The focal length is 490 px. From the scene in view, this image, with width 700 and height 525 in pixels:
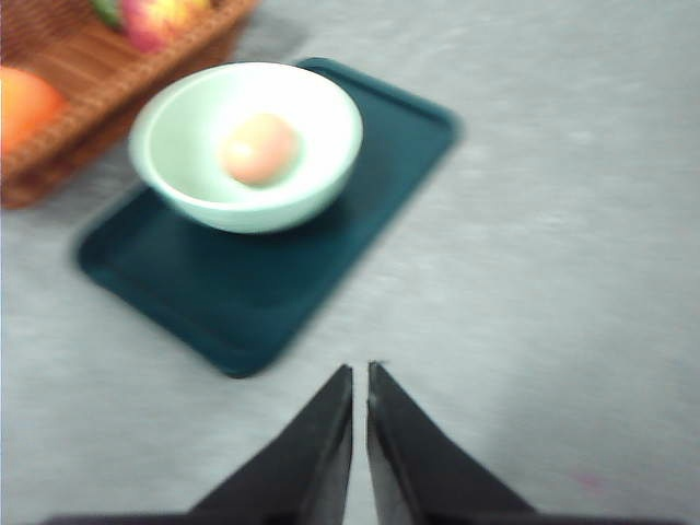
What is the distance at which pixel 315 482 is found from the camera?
74 millimetres

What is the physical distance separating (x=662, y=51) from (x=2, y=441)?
60.8 cm

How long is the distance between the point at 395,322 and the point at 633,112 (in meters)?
0.297

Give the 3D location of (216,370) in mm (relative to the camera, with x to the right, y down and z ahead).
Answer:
(-82, 63, 285)

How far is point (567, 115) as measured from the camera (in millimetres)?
424

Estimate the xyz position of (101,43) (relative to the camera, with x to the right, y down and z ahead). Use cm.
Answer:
(-23.5, -19.8, 45.1)

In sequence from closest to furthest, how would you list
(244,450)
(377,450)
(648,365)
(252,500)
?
(252,500) → (377,450) → (244,450) → (648,365)

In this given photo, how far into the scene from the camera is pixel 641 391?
0.289 m

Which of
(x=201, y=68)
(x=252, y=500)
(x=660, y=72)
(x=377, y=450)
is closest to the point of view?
(x=252, y=500)

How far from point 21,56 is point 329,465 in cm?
51.3

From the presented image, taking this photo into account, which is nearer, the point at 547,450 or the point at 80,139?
the point at 547,450

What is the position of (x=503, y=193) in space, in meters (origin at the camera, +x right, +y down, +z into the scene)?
(0.108, -0.051, 0.373)

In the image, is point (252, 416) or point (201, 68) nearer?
point (252, 416)

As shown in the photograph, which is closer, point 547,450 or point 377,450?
point 377,450

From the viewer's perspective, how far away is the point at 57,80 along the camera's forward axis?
423 mm

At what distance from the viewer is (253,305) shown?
0.307m

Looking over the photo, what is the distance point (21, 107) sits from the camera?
324mm

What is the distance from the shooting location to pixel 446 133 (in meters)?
0.402

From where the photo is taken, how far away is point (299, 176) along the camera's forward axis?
1.171 ft

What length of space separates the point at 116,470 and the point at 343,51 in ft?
1.267

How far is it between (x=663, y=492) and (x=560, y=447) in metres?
0.055

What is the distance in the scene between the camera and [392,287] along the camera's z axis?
323mm

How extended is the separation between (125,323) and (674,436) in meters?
0.323
